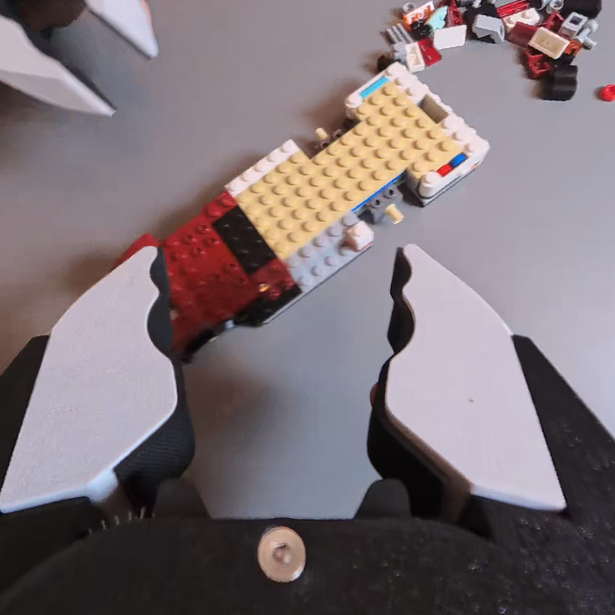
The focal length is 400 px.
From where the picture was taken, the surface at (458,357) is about 0.087 m away.
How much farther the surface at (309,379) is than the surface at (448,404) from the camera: 0.115 m.
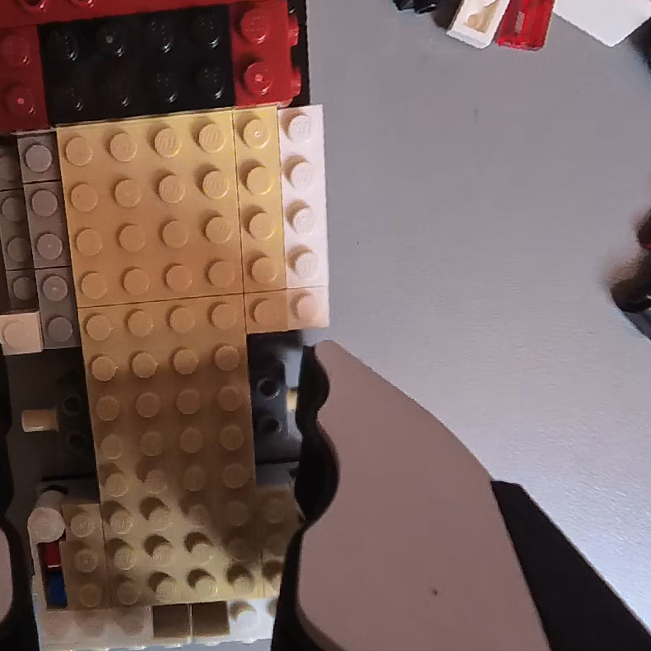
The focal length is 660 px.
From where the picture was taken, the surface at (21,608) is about 0.064 m away.
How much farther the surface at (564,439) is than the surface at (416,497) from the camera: 0.076 m.
